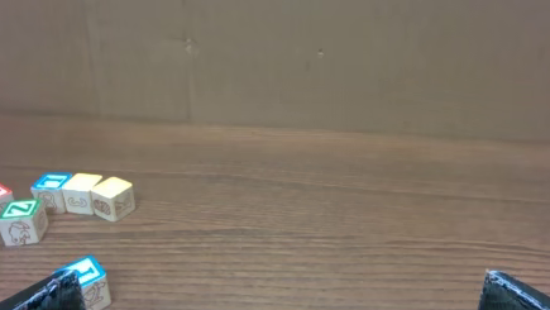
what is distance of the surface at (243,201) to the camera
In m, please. ~0.452 meters.
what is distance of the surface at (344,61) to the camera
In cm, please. ~58.2 centimeters.
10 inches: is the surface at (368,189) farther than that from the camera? Yes.
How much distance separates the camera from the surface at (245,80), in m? ~0.607 meters.
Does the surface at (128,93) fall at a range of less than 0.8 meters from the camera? Yes.
